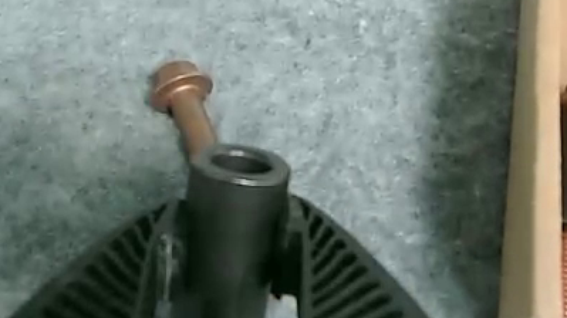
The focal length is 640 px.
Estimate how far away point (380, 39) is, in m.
0.215
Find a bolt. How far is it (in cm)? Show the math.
Position in the image: (181, 87)
Endpoints: (171, 116), (212, 85)
Span in the image = √((212 - 171)² + (116 - 85)²) = 51 px
True span ≈ 1.7 cm
Depth = focal length · true span / span in the image = 640 · 1.7 / 51 = 21.3 cm
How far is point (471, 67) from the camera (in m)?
0.206
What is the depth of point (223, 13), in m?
0.228
